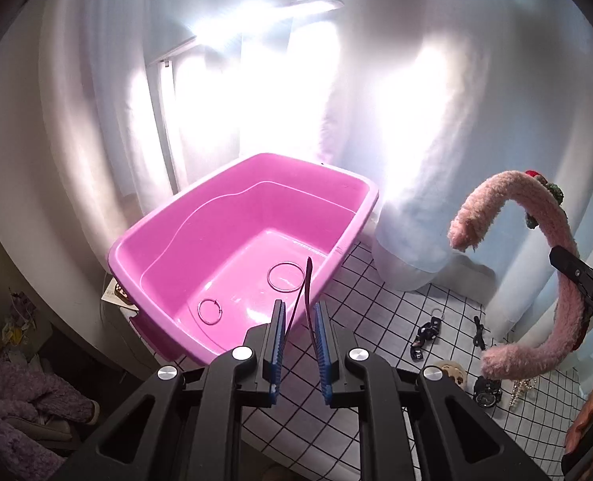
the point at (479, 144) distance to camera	23.6 centimetres
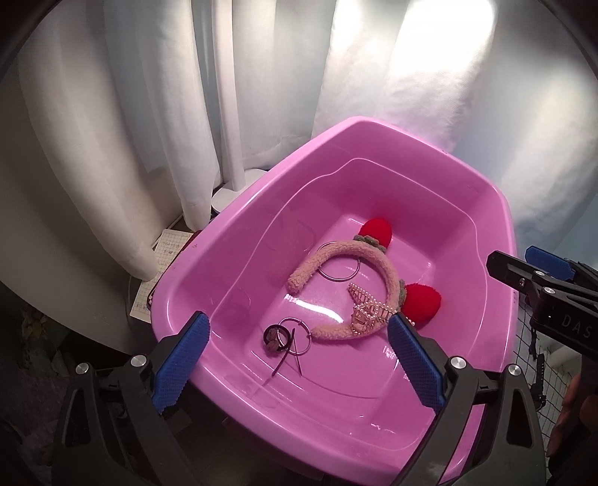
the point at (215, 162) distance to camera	34.0 centimetres
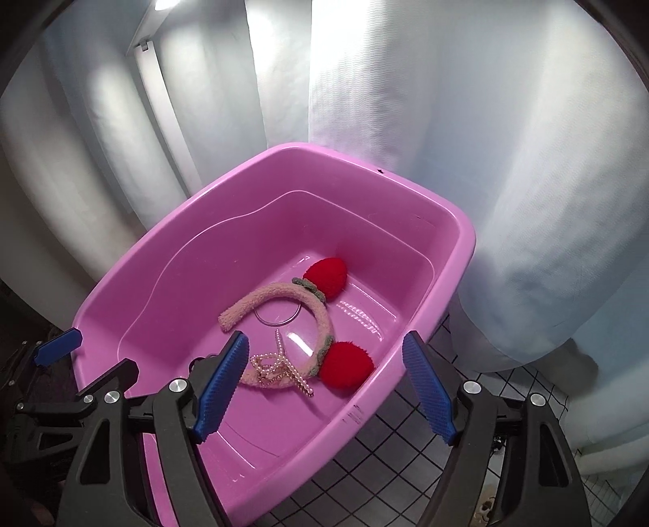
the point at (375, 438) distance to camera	25.4 centimetres
